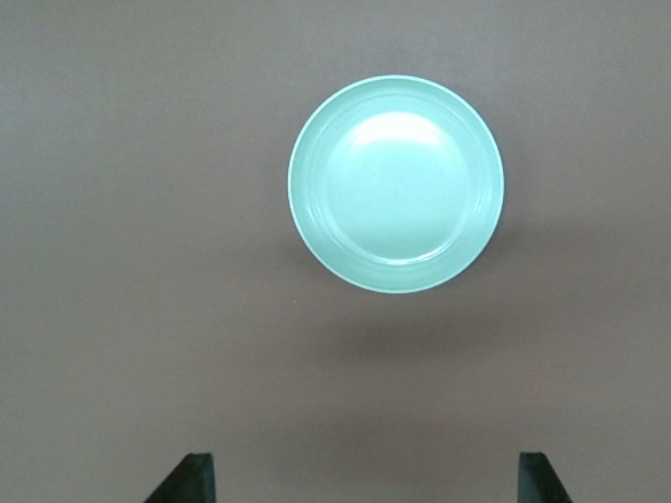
How far does the arm still need to advance before the fingertips are even with the blue plate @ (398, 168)?
1. 334 millimetres
2. 677 millimetres
1
My fingers vs the blue plate: how far apart, left to right, in mm?
Right by 8 millimetres
From the gripper's perspective, how far above or below its aim is the blue plate?
1. up by 127 millimetres
2. down by 127 millimetres
1
